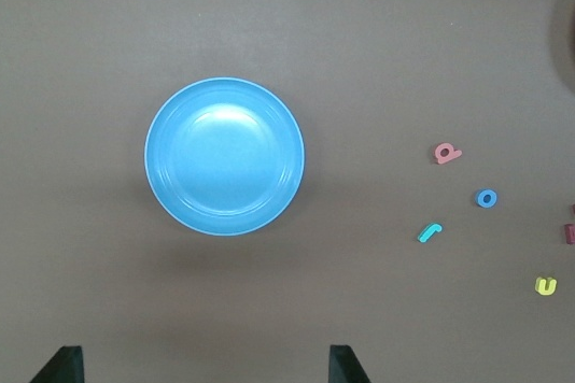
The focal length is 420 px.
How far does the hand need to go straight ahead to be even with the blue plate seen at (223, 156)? It's 38.3 centimetres.
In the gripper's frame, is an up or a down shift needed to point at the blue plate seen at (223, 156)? The gripper should go up.
